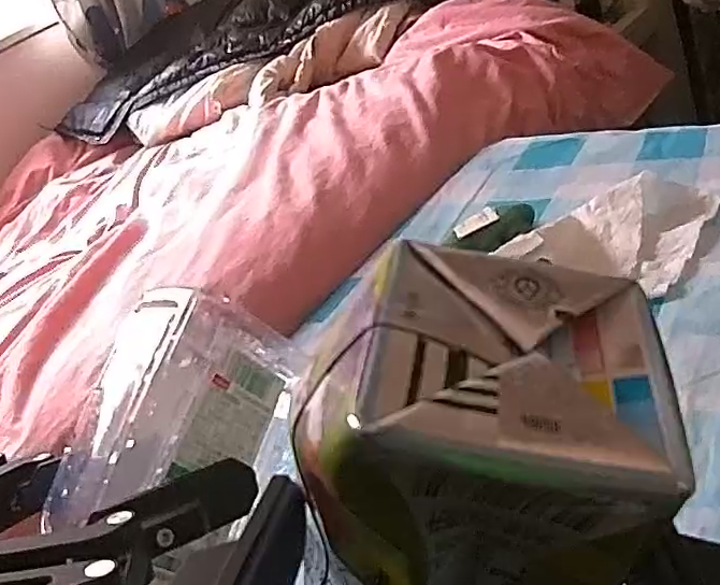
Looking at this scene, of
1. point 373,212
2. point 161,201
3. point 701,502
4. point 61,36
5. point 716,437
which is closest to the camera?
point 701,502

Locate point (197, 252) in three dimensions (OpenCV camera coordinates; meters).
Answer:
(-0.136, -0.034, 0.538)

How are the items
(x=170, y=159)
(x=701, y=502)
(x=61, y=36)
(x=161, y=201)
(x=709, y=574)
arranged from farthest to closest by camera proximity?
(x=61, y=36) → (x=170, y=159) → (x=161, y=201) → (x=701, y=502) → (x=709, y=574)

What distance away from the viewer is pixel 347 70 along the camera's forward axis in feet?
3.430

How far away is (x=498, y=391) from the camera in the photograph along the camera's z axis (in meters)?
0.082

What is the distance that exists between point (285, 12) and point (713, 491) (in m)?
1.248

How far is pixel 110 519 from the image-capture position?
15.4cm

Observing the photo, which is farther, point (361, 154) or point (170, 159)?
point (170, 159)

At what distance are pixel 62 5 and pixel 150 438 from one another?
1.660 m

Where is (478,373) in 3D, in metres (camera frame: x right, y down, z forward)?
(0.015, 0.011, 0.085)

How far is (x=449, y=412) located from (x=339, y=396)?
0.016 meters

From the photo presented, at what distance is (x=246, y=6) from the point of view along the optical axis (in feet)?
4.246

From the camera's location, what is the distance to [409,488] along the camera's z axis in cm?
7.8

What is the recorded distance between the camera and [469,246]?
433 millimetres

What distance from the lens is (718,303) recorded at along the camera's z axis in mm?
310

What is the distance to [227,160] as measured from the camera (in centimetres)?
80.2

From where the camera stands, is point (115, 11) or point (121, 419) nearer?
point (121, 419)

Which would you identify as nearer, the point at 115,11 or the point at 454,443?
the point at 454,443

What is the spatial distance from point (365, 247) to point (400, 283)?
1.402 ft

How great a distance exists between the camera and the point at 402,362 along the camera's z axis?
8.5 centimetres

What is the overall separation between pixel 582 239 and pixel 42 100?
4.947 ft

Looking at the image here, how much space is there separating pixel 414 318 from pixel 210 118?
3.622ft

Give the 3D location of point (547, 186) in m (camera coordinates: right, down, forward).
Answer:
(0.147, -0.085, 0.504)
